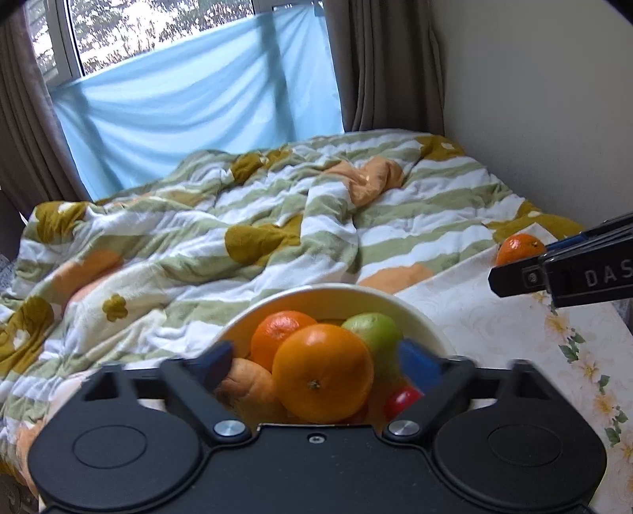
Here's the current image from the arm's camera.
1. Which is the far one, the wall at (534, 99) or the green apple at (372, 328)?
The wall
2. Does the large orange at (323, 372) or the cream bowl at (336, 291) sit farther from the camera?
The cream bowl
3. What is the direct line distance between the brownish fruit at (249, 380) and the wall at (534, 99)?
972 mm
4. Tell which is farther away: the mandarin at (518, 247) or the small red fruit at (402, 399).
The small red fruit
5. distance camera the brownish fruit at (249, 380)
157 mm
6. Is the spot at (378, 146) further back in the scene than the spot at (279, 82)?
Nope
7. Can you measure the large orange at (323, 372) to the mandarin at (518, 247)?
130 mm
